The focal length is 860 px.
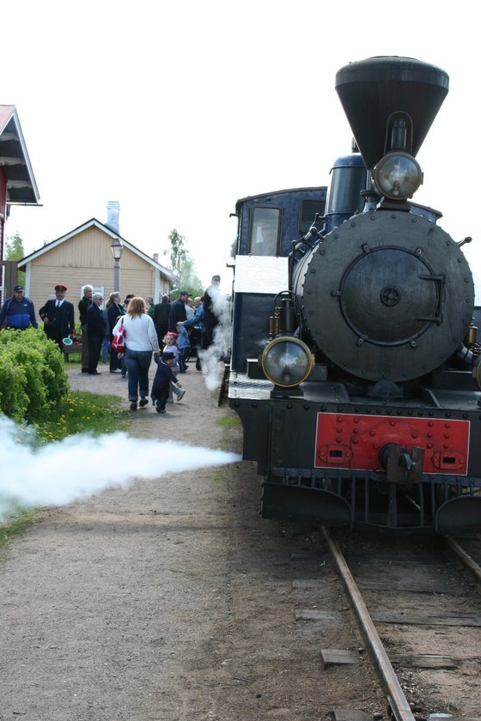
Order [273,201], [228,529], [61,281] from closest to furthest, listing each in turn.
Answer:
[228,529], [273,201], [61,281]

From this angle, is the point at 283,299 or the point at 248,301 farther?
the point at 248,301

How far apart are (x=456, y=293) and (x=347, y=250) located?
784 mm

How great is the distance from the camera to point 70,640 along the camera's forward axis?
3958mm

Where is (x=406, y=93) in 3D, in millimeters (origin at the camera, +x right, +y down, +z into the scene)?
(1067, -1719, 5463)

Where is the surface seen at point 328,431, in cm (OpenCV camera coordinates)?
(53, 43, 517)

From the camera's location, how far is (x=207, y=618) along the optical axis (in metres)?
4.29

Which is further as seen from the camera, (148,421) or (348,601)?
(148,421)

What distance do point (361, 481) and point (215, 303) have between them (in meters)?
7.70

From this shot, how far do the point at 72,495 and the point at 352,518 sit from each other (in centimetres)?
273

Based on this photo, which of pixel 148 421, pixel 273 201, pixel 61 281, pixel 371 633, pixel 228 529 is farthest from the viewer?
pixel 61 281

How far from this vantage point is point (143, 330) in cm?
1109

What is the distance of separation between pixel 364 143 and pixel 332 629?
3.25 m

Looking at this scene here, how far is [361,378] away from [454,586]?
1.47 m

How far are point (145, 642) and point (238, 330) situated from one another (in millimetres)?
3129

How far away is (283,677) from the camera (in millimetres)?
3598

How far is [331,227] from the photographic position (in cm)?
680

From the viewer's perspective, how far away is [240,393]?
531cm

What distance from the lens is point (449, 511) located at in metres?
5.16

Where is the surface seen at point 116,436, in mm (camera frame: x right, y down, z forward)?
(-1323, 810, 9176)

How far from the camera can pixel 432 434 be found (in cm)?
517

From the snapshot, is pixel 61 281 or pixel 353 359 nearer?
pixel 353 359

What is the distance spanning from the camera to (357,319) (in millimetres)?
5536
